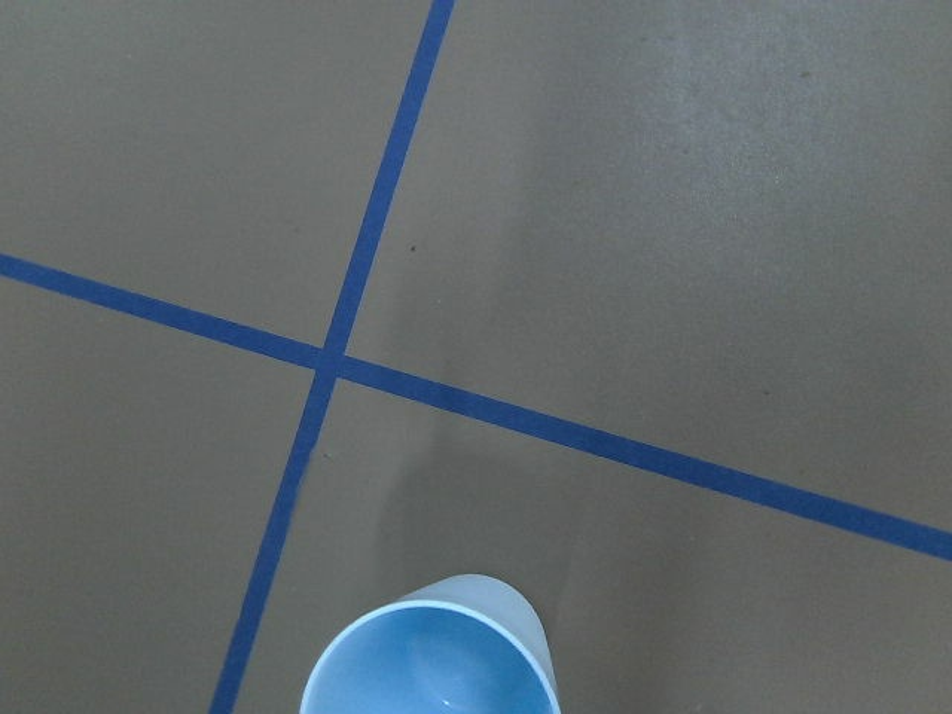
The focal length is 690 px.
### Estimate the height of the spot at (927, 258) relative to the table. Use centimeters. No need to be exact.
0 cm

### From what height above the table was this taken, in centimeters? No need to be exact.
28 cm

